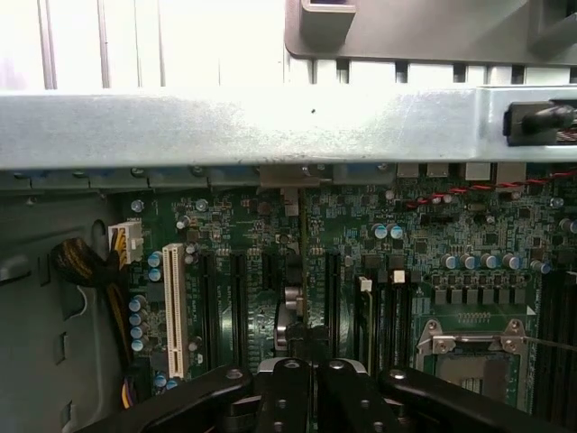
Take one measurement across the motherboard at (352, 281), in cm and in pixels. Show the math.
Physical span ≈ 27.6 cm
Edges: (129, 271), (546, 291)
Span in the image = √((546 - 129)² + (291 - 271)²) = 417 px
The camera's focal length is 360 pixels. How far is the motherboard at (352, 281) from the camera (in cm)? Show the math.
Distance from the camera = focal length · physical span / span in the image = 360 · 27.6 / 417 = 23.8 cm
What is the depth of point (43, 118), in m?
0.075
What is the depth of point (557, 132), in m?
0.077
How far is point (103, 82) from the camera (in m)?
0.224
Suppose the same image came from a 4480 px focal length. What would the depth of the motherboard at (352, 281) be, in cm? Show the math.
Distance from the camera = focal length · physical span / span in the image = 4480 · 27.6 / 417 = 296.5 cm
